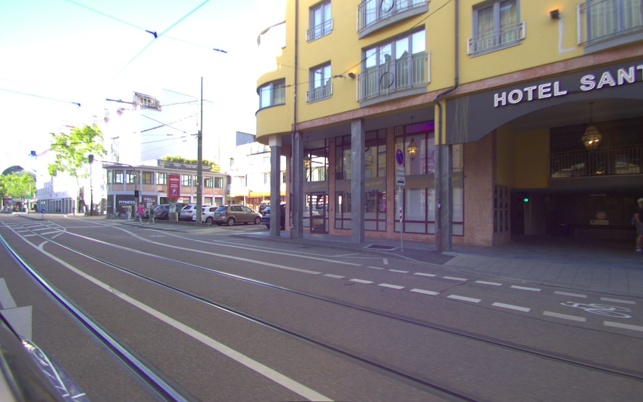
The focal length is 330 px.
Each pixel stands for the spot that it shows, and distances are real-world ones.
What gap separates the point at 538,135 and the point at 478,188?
4975 mm

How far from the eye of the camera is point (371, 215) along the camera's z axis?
16.1 meters

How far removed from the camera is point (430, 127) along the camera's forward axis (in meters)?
15.9

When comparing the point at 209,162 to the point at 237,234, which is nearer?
the point at 237,234

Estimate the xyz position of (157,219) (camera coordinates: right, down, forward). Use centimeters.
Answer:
(-1518, 183, 3181)

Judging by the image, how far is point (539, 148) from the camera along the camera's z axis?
15.1 m

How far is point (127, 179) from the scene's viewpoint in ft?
140

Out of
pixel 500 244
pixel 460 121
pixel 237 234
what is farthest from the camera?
pixel 237 234

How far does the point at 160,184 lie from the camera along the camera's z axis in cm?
4565

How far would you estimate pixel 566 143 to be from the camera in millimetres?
18653

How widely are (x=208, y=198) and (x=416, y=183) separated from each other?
1638 inches

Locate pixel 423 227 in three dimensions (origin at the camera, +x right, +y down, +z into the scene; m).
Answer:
(4.59, 1.17, 14.41)

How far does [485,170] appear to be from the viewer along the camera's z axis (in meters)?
12.8

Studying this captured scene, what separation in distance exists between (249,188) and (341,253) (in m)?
42.0

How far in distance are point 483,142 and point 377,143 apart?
15.5 ft

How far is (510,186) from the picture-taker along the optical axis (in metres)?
14.7

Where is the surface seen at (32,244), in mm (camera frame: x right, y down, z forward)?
(-11762, 1781, 13823)

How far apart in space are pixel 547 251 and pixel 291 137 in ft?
39.7

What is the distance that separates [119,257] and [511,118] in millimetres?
12399

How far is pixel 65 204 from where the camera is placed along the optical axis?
7835cm

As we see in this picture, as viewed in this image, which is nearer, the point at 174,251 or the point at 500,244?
the point at 174,251

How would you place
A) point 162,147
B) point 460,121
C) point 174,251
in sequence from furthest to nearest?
point 162,147 > point 174,251 > point 460,121

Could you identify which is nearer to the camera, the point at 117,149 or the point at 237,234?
the point at 237,234
